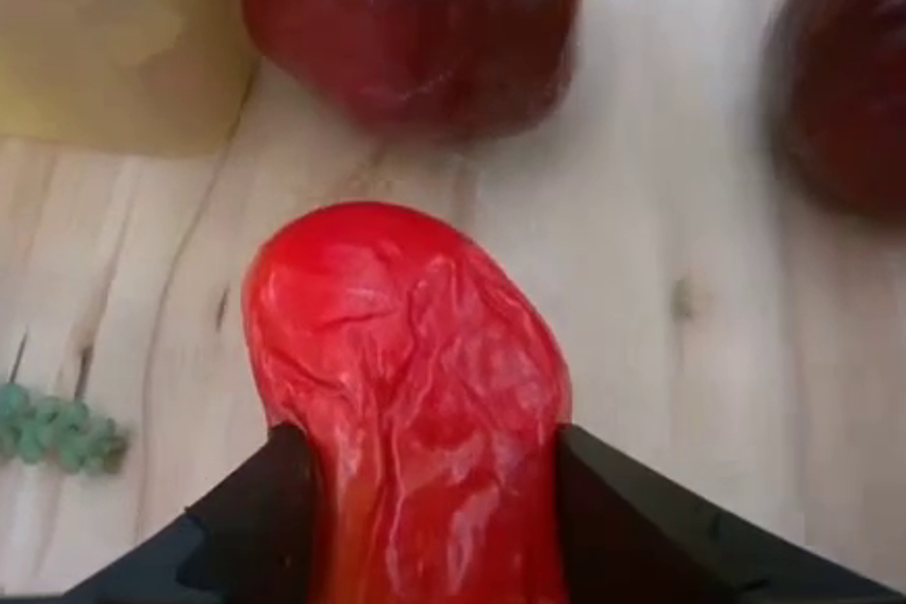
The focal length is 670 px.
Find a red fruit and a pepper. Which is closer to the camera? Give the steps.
Red fruit: at (421, 32), depth ≈ 14.2 cm
Pepper: at (403, 345), depth ≈ 10.0 cm
Comparison: 10.0 < 14.2
Closer to the camera: pepper
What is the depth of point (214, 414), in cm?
17.1
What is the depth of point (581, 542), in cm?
8.9
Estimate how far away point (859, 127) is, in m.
0.139
